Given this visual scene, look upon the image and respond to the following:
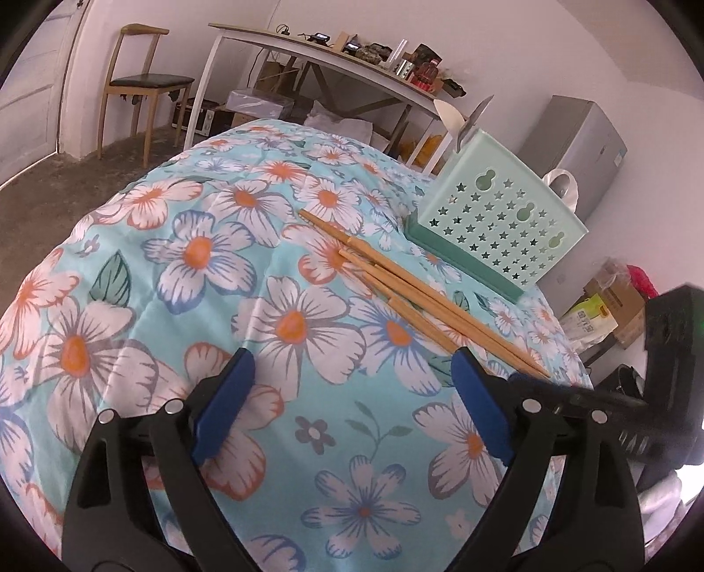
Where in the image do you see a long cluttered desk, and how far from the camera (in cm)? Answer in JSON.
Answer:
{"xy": [335, 57], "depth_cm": 76.3}

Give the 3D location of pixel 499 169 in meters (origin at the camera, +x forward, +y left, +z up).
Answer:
(0.215, -0.139, 0.106)

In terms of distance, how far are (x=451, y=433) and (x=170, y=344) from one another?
0.463 feet

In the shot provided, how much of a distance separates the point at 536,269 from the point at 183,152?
0.426 meters

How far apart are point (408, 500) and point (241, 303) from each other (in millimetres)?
118

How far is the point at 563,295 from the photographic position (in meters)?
1.725

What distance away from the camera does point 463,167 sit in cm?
22.5

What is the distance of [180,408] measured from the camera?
0.064 meters

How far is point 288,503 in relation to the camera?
0.069 meters

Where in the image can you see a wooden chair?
(141, 84)

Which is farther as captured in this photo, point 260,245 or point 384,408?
point 260,245

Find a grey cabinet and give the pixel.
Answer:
[577, 145]

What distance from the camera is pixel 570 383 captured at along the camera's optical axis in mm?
229

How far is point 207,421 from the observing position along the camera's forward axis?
6.4 cm

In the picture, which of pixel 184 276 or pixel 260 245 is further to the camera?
pixel 260 245

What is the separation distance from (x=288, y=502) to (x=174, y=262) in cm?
11.9

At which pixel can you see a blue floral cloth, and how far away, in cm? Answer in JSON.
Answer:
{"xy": [273, 273], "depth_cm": 14.4}

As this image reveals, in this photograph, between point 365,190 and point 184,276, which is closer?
point 184,276

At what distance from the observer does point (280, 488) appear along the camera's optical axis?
0.073 meters

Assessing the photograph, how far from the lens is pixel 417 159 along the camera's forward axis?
5.638ft

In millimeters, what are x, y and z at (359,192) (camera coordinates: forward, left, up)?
(253, -6, 85)

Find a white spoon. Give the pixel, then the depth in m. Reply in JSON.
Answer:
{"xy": [449, 115], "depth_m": 0.235}

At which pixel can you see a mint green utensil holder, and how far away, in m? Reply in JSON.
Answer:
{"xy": [497, 220], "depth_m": 0.251}
